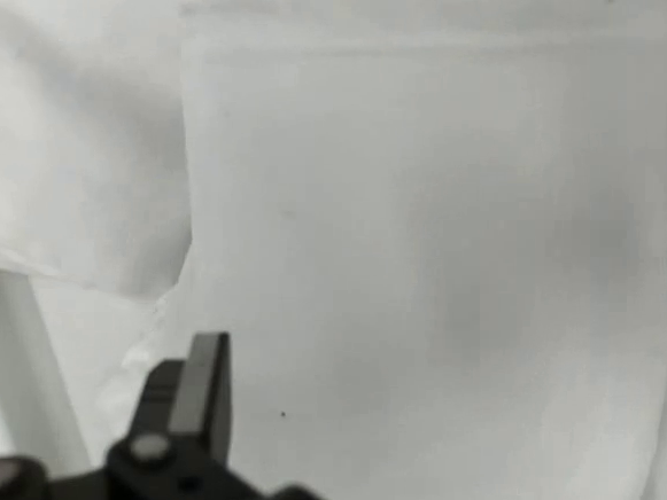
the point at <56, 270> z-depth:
9.1 inches
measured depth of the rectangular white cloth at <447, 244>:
9.3 inches
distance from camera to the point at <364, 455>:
9.6 inches
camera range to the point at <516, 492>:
10.1 inches
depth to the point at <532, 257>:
9.4 inches
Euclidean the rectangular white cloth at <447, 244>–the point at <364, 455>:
2.6 inches
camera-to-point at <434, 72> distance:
8.9 inches
